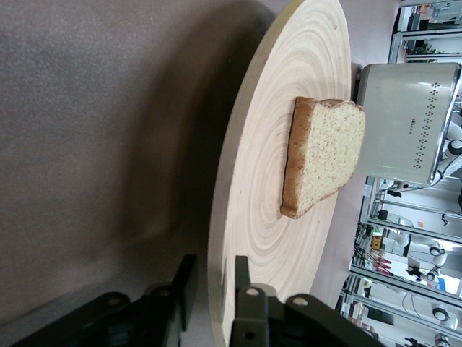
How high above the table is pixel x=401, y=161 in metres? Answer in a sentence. Relative to the table, the height of pixel x=401, y=161 is 0.116 m.
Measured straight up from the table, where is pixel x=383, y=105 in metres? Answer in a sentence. Measured up from the table, pixel x=383, y=105 is at 0.062 m.
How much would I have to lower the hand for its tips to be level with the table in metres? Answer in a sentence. To bring its tips level with the table, the hand must descend 0.029 m.
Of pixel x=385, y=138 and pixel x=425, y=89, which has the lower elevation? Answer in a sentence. The one that's lower is pixel x=385, y=138.
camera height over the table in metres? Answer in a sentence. The lens's height over the table is 0.107 m.
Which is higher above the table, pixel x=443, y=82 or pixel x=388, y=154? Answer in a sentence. Of pixel x=443, y=82 and pixel x=388, y=154, pixel x=443, y=82 is higher.
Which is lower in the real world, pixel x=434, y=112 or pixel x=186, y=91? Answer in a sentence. The one that's lower is pixel x=186, y=91.
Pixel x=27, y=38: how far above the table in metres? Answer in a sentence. Measured up from the table, pixel x=27, y=38 is at 0.000 m.
